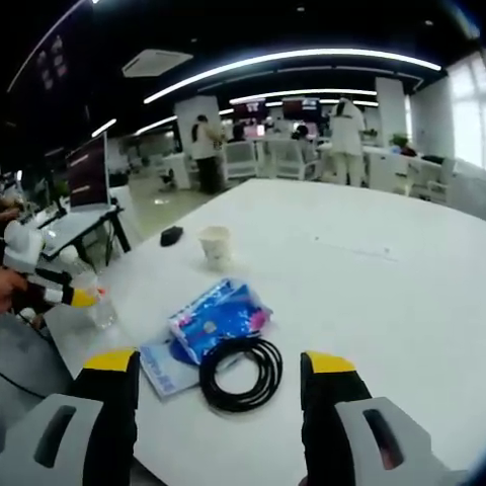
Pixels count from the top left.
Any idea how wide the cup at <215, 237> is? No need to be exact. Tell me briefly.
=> Measured across, the cup at <215, 237> comes to 2 inches.
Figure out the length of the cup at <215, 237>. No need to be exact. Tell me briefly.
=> At its longest, the cup at <215, 237> measures roughly 4 inches.
